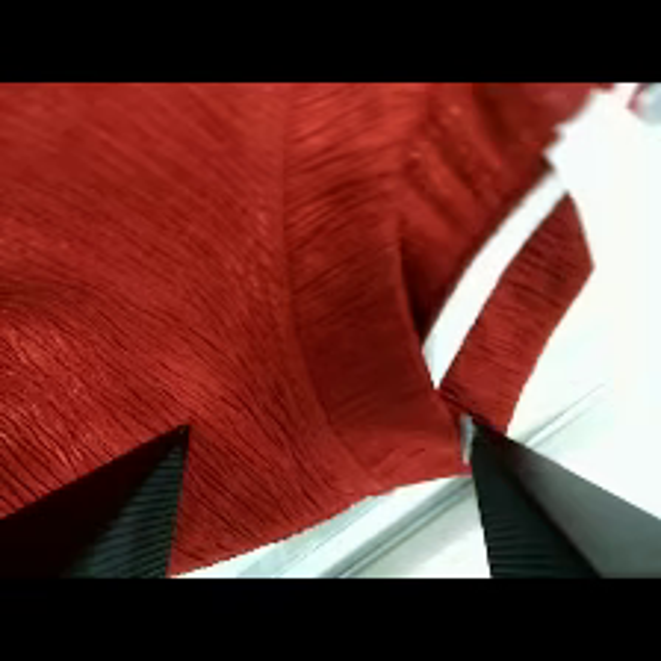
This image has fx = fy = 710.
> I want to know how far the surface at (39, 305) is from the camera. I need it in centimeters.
15.1
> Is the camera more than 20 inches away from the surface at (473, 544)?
No
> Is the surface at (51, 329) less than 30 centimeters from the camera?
Yes
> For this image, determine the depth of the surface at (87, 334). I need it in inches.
6.0
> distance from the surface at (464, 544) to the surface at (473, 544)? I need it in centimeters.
0.3
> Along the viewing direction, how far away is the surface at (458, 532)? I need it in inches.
7.8
